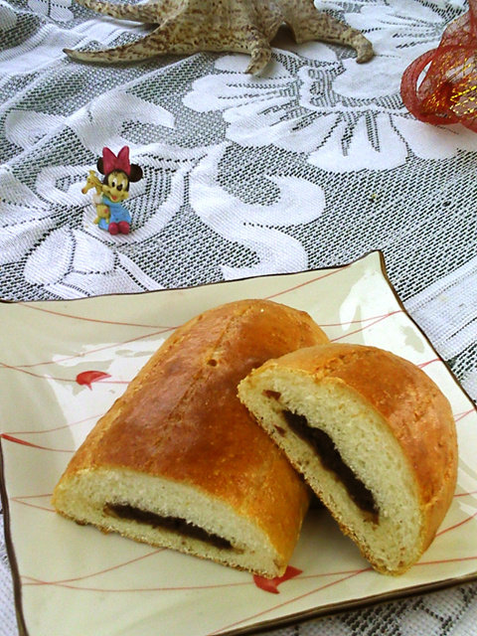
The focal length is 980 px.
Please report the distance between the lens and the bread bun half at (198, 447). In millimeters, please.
332 millimeters.
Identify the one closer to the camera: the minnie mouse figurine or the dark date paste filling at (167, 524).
The dark date paste filling.
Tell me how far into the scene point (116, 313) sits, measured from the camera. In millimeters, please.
416 millimeters.
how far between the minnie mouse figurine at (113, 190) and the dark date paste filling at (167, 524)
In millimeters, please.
208 millimeters.
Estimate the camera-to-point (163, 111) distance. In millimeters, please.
605 millimeters.
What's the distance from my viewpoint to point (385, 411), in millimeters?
321 millimeters.
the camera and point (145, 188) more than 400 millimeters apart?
Yes.
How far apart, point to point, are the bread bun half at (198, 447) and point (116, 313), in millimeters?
103 millimeters.
